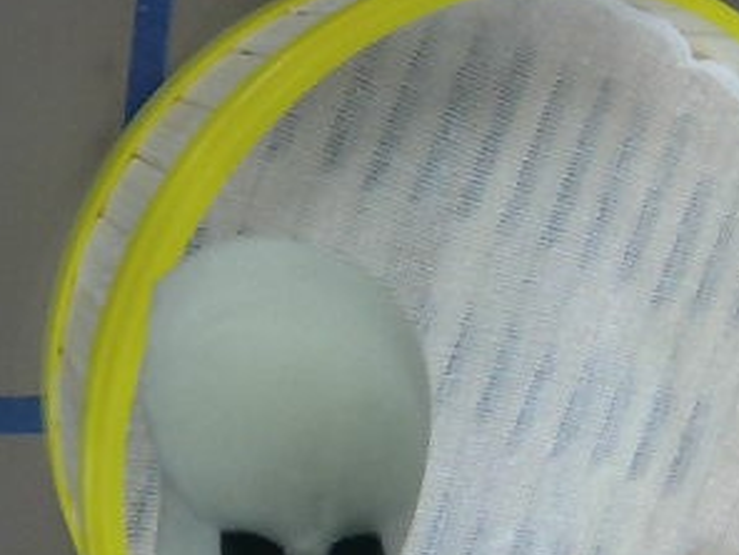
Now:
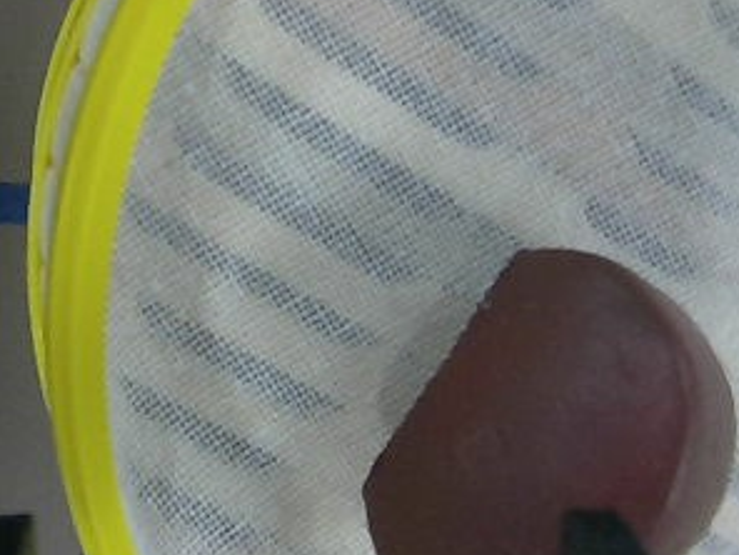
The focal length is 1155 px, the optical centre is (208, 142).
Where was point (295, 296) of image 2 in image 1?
hidden
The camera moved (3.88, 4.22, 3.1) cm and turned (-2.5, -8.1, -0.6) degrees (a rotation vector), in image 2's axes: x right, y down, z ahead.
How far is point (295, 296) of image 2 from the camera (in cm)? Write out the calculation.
Match in image 1: hidden, so can't triangulate
Depth by eye ≈ 20.0 cm
